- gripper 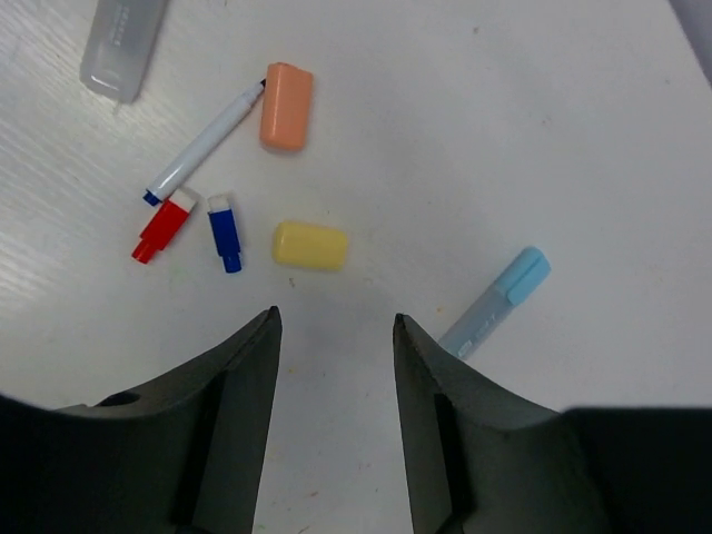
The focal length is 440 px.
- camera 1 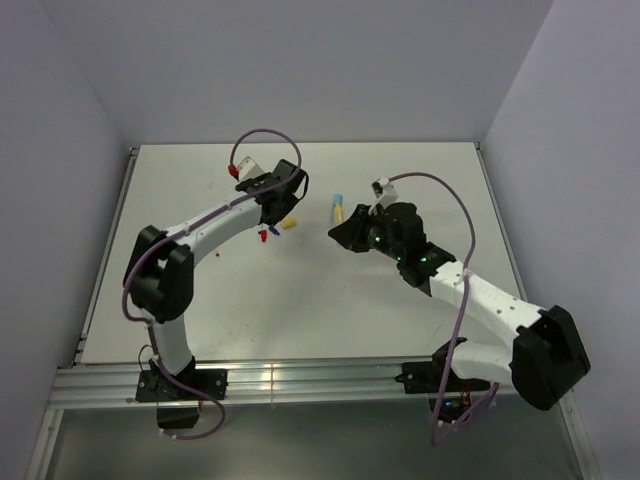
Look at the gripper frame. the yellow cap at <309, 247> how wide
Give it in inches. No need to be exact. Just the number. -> 1
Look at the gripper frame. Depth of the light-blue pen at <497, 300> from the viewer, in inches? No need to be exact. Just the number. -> 12
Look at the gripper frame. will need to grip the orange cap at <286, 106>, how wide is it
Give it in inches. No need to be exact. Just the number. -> 1
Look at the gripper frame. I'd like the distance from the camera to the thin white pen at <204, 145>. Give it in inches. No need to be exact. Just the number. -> 9
